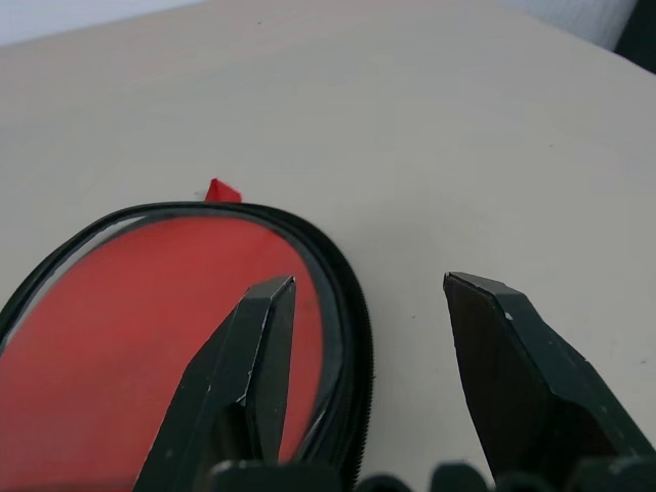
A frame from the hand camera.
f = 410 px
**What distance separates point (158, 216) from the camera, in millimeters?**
231 mm

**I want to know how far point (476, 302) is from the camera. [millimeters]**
83 mm

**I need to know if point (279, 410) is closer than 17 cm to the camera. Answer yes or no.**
yes

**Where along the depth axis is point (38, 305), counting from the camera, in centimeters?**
20.1 cm

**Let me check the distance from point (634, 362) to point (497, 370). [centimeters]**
15.1 cm

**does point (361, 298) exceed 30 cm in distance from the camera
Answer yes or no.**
no

